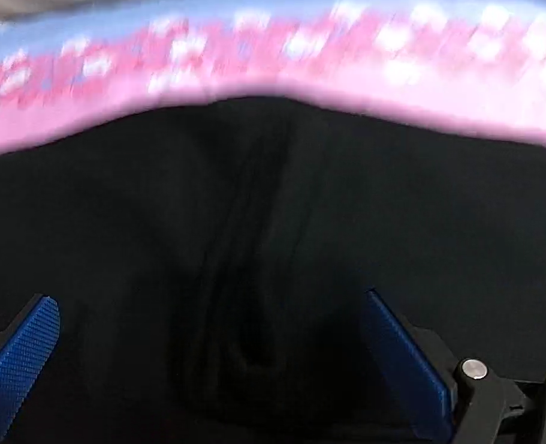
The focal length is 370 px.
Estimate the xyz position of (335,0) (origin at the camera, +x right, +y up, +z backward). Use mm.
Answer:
(83, 251, -371)

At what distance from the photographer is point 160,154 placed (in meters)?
0.178

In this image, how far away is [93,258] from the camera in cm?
15.5

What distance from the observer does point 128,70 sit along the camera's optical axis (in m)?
0.299

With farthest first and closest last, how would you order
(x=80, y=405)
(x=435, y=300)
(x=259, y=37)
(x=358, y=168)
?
(x=259, y=37) > (x=358, y=168) > (x=435, y=300) > (x=80, y=405)

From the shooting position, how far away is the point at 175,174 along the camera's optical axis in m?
0.174

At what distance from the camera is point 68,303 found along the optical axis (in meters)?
0.143

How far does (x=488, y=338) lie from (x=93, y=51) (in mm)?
415

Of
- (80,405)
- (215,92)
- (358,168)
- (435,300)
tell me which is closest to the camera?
(80,405)

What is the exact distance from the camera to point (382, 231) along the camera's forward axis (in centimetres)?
16.7

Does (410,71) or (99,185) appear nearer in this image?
(99,185)

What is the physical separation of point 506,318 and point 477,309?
0.018 metres

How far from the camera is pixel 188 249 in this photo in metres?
0.157

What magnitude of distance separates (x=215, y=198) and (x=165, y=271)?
1.61 inches

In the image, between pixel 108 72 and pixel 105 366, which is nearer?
pixel 105 366

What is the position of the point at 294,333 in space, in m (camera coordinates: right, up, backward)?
(0.009, -0.043, -0.141)

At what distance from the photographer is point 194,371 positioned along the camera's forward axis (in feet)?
0.439

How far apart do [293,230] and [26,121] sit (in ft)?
0.858

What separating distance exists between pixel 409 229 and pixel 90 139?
0.176 meters

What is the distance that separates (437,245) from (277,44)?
0.238 m

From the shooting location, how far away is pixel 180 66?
11.70 inches

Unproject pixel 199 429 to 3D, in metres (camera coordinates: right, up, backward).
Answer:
(-0.024, -0.078, -0.121)

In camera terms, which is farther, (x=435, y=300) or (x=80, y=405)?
(x=435, y=300)
